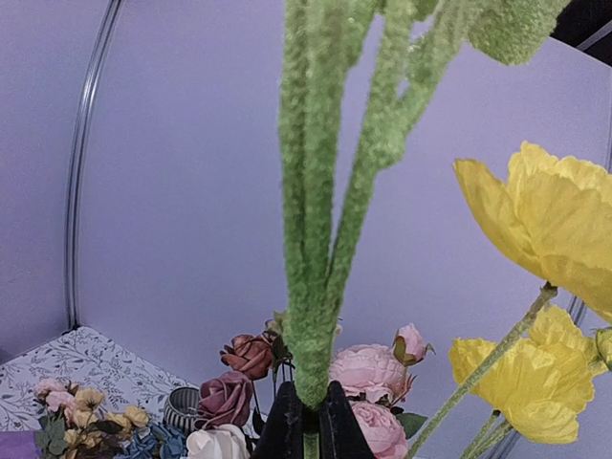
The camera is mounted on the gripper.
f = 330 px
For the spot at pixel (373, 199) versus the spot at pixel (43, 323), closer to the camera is the spot at pixel (373, 199).
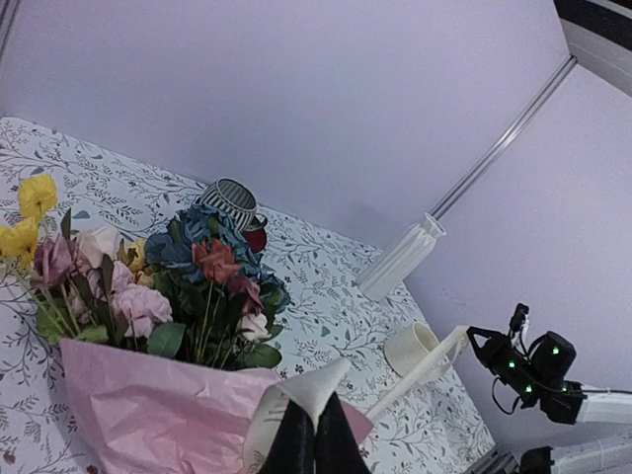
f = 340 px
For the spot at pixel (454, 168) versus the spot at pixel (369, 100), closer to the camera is the spot at pixel (369, 100).
